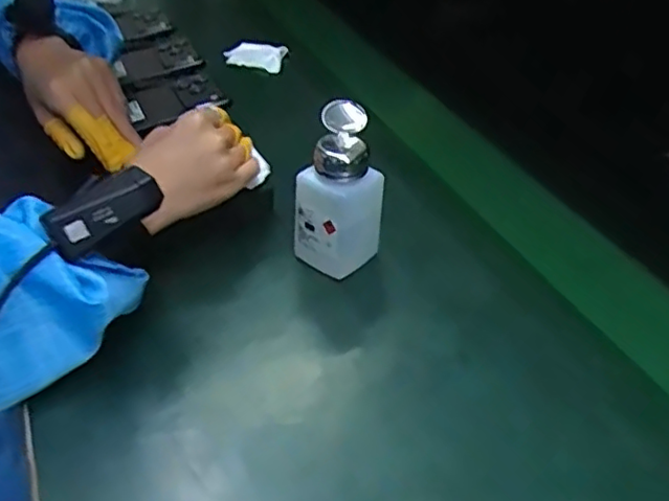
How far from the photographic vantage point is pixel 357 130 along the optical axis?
0.493 m

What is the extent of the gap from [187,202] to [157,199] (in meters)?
0.067

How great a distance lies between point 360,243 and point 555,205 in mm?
259

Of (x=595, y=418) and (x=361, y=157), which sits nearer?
(x=595, y=418)

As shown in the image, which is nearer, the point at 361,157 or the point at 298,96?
the point at 361,157

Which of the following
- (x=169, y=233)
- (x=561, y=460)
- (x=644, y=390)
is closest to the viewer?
(x=561, y=460)

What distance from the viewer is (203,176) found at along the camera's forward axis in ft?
1.644

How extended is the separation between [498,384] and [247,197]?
25.2 cm

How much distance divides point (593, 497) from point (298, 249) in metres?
0.274

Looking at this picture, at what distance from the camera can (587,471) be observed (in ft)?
1.273

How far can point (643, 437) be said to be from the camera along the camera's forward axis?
40.8 cm

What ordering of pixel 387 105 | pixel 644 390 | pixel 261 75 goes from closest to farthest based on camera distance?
pixel 644 390 → pixel 387 105 → pixel 261 75

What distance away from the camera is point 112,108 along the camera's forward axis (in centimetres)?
55.9

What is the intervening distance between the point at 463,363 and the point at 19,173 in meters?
0.464

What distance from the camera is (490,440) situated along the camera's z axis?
407mm

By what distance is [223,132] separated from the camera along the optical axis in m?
0.514

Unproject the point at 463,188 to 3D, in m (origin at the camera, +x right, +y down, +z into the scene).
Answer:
(0.117, -0.056, 0.594)

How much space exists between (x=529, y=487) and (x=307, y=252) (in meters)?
0.240

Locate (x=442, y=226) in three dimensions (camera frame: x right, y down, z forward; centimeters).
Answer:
(9.2, -2.1, 56.0)

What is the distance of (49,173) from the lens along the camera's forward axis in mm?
683

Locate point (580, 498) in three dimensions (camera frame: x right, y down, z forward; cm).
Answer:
(14.2, 14.3, 37.2)

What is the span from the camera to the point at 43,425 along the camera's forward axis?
415 mm

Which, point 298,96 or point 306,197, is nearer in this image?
point 306,197
